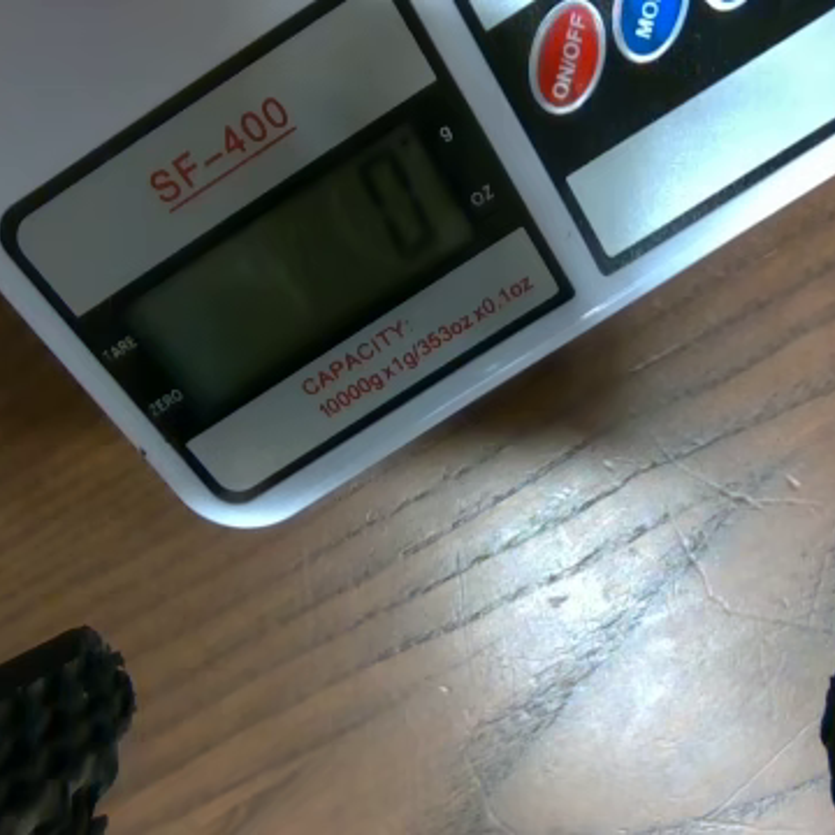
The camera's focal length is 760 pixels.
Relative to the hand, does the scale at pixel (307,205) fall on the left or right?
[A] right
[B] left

B

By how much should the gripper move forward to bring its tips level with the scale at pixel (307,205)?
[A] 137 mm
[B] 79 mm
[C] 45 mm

C

